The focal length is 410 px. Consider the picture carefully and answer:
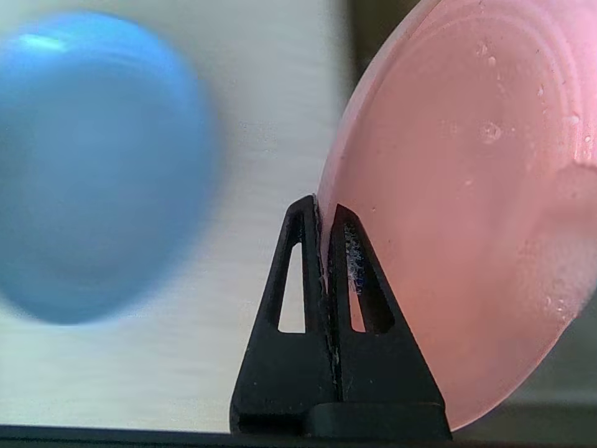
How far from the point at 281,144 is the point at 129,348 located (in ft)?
0.56

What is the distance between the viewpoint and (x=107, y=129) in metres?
0.28

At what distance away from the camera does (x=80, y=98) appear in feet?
0.93

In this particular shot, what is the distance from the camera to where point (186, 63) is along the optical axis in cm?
27.3

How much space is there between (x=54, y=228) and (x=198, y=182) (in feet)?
0.37

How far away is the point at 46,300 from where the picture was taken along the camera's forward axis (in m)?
0.27

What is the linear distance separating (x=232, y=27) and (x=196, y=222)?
135mm

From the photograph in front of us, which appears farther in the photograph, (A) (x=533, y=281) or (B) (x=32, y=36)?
(B) (x=32, y=36)

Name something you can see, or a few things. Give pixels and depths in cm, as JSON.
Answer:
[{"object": "blurred grey-blue plate", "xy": [65, 167], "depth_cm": 27.6}]

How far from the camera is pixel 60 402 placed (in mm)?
271

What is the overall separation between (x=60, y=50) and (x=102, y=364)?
23.0cm

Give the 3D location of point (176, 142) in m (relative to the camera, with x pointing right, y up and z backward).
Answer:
(-0.080, 0.053, -0.262)

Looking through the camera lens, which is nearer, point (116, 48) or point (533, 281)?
point (533, 281)

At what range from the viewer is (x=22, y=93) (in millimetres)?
284

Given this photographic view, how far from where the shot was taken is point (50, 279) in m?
0.27

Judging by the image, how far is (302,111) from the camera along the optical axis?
0.27m

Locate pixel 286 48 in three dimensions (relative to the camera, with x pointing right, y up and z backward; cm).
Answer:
(-0.8, 11.7, -27.0)
